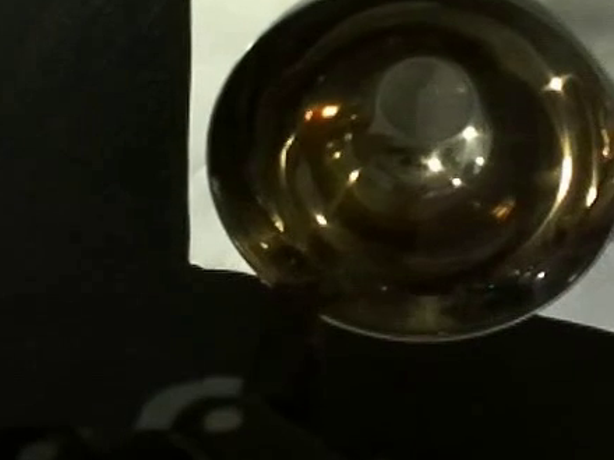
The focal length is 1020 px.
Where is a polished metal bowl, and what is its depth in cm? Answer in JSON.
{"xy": [415, 133], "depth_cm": 33.3}
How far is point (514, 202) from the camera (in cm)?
31.8
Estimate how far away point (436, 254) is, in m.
0.32
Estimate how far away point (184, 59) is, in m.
0.35
